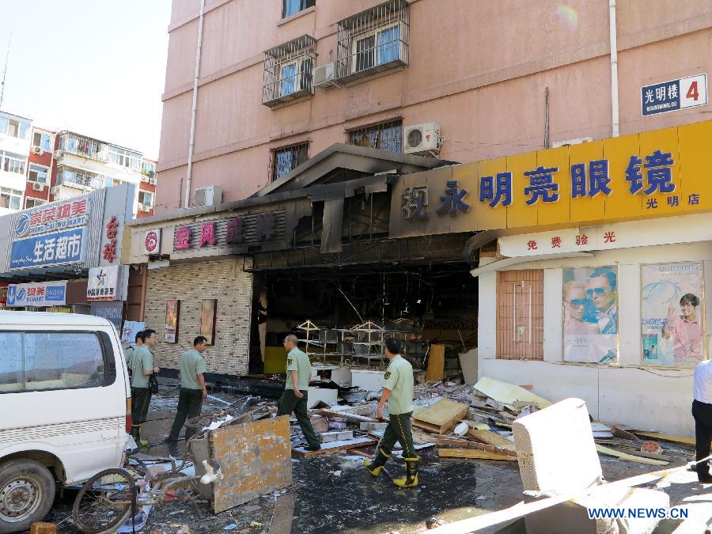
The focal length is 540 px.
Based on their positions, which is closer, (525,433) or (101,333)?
(525,433)

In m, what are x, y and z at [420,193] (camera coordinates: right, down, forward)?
(1.38, -1.58, 11.62)

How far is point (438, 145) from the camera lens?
13.3m

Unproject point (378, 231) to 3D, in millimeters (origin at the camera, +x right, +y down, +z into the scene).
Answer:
(528, -834, 12680)

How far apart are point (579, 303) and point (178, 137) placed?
15966 millimetres

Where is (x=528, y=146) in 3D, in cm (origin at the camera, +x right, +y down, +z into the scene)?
(386, -268, 1209)

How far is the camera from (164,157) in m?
20.9

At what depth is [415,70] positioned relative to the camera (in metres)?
14.2

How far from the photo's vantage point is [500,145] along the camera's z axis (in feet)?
41.0

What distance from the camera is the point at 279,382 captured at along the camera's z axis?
49.7 feet

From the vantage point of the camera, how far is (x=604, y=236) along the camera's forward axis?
33.4 feet

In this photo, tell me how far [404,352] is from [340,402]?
239 cm

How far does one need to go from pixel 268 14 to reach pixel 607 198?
1350cm

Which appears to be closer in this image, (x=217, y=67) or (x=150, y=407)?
(x=150, y=407)

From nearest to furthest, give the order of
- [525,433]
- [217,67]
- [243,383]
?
[525,433] < [243,383] < [217,67]

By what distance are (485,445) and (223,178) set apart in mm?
13514

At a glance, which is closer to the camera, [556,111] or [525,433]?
[525,433]

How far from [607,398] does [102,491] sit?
8.60m

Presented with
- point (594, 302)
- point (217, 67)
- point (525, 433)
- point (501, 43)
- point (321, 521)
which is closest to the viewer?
point (525, 433)

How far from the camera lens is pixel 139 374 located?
29.3 feet

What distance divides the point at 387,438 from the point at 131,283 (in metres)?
15.9

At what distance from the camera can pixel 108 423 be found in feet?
18.8

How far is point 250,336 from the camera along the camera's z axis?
16.2m
